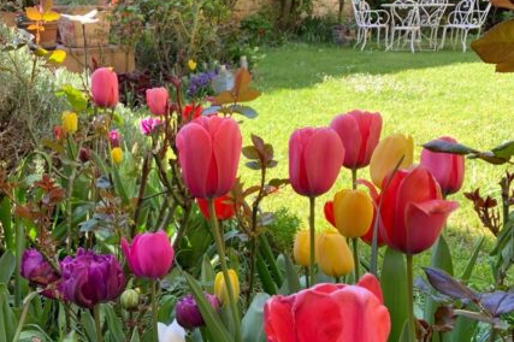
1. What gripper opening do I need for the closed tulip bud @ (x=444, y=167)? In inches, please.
1.6 inches.
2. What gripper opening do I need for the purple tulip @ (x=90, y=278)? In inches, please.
2.8 inches.
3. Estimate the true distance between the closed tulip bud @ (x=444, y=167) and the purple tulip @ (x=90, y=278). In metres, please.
0.433 metres.
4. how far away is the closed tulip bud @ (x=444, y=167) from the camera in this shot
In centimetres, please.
128.4 centimetres.
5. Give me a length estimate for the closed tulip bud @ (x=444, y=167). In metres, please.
0.064 metres.
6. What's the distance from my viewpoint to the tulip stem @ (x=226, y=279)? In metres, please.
1.191 metres.
